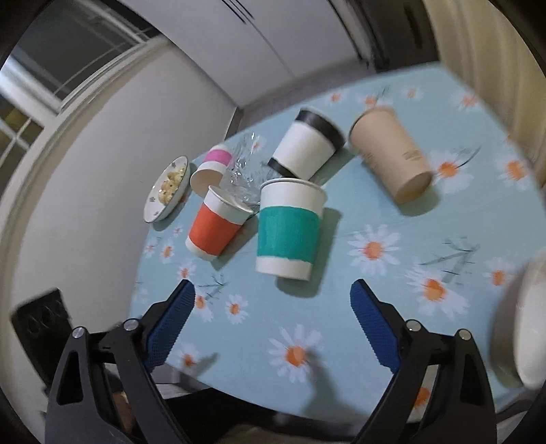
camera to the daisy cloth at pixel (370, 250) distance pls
0.192 metres
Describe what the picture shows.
An open black gripper faces a light blue, flower-printed table with several cups in different colours and a small dish of food on it.
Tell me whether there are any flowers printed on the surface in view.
Yes, there are daisy-like flowers printed on it.
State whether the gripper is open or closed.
The gripper is open.
